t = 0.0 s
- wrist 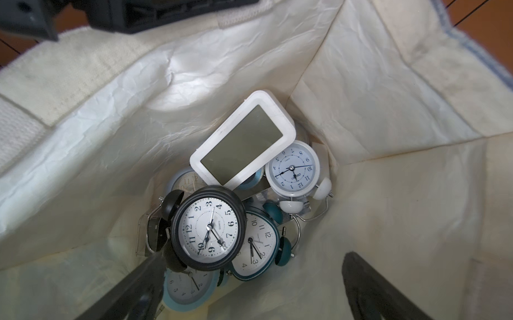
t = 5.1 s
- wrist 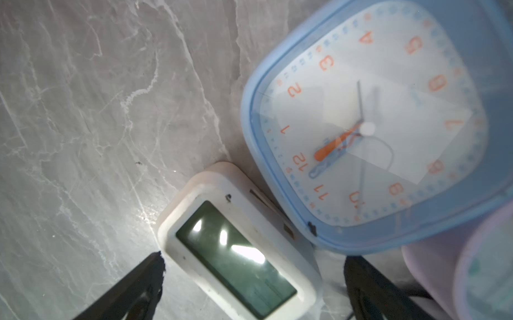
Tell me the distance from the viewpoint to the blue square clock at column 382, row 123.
The distance between the camera and the blue square clock at column 382, row 123 comes out to 76 millimetres.

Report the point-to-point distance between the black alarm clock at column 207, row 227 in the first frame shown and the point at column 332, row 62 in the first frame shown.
Going straight from the black alarm clock at column 207, row 227 in the first frame shown to the point at column 332, row 62 in the first frame shown covers 213 millimetres.

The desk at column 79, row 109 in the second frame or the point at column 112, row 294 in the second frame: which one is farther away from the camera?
Between the desk at column 79, row 109 in the second frame and the point at column 112, row 294 in the second frame, the one lying at greater depth is the desk at column 79, row 109 in the second frame.

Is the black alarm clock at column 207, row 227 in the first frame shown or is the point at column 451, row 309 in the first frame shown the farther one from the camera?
From the camera's viewpoint, the farther of the black alarm clock at column 207, row 227 in the first frame shown and the point at column 451, row 309 in the first frame shown is the black alarm clock at column 207, row 227 in the first frame shown.

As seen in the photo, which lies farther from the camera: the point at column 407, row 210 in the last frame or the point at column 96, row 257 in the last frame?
Of the pair the point at column 407, row 210 in the last frame and the point at column 96, row 257 in the last frame, the one farther out is the point at column 96, row 257 in the last frame.

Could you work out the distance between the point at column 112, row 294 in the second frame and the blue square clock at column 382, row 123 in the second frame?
The real-world distance between the point at column 112, row 294 in the second frame and the blue square clock at column 382, row 123 in the second frame is approximately 120 millimetres.

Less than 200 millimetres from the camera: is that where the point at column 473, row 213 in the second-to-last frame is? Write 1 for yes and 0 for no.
1

